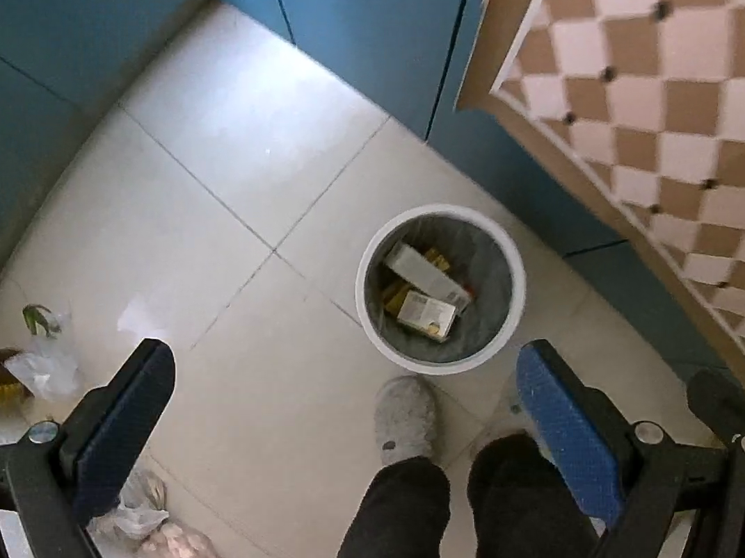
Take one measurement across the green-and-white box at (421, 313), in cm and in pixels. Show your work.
True size ~ 9.2 cm
Edges: (401, 305), (451, 326)
Size in the image = sqrt((451 - 401)**2 + (326 - 305)**2) = 54 px
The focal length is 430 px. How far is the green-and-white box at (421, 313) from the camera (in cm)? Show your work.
Distance from the camera = focal length * true size / size in the image = 430 * 9.2 / 54 = 73.3 cm
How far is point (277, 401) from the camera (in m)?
0.821
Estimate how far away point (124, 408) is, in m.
0.082
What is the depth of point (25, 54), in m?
0.618
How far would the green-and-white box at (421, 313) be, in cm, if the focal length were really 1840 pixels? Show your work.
Distance from the camera = focal length * true size / size in the image = 1840 * 9.2 / 54 = 313.5 cm
